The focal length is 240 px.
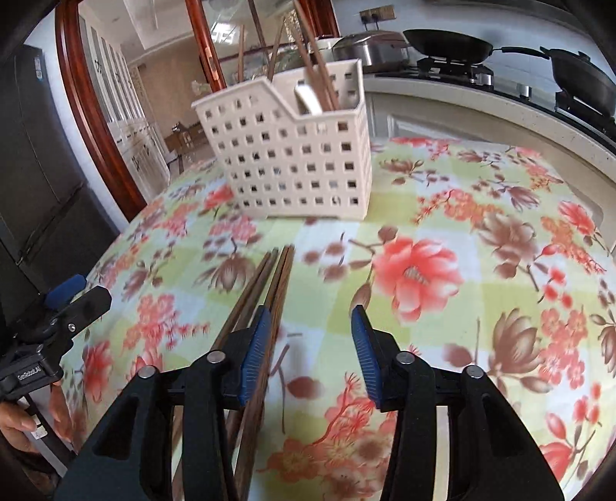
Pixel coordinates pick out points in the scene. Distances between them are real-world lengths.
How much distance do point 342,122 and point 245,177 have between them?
11.5 cm

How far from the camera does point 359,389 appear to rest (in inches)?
4.89

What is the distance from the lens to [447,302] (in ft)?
0.487

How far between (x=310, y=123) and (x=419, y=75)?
0.660 m

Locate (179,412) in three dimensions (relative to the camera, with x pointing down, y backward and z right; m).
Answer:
(0.113, -0.123, -0.094)

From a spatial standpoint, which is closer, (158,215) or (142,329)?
(142,329)

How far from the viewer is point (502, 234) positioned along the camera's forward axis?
6.92 inches

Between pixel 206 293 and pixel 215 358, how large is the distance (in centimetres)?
14.5

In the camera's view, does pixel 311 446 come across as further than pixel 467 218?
No

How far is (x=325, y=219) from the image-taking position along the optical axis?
0.799 feet

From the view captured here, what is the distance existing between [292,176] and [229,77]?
1347 millimetres

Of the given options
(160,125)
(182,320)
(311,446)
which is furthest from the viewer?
(160,125)

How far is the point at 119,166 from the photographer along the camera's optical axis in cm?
97.4

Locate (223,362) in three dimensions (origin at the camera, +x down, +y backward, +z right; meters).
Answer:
(0.038, -0.074, -0.030)

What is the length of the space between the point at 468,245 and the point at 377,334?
0.146 meters

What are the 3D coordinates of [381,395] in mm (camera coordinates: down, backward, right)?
(46, -66, 23)

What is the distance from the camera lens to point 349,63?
174 millimetres

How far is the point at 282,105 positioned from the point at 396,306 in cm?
17.5

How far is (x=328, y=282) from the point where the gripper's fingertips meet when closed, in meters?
0.060

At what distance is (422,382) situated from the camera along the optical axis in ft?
0.206

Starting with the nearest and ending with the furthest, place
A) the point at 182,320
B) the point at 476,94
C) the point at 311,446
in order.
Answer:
the point at 311,446
the point at 182,320
the point at 476,94

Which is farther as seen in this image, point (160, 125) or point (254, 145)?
point (160, 125)

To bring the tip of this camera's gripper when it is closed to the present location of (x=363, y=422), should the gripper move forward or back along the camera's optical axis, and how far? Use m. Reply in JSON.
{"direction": "back", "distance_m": 0.021}

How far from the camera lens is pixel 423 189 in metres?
0.247

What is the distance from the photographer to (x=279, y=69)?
3.878 feet

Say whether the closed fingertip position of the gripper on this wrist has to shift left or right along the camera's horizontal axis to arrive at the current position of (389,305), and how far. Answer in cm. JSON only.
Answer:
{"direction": "right", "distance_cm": 5.6}

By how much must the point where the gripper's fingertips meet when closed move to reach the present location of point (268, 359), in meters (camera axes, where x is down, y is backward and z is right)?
(0.035, -0.020, -0.029)
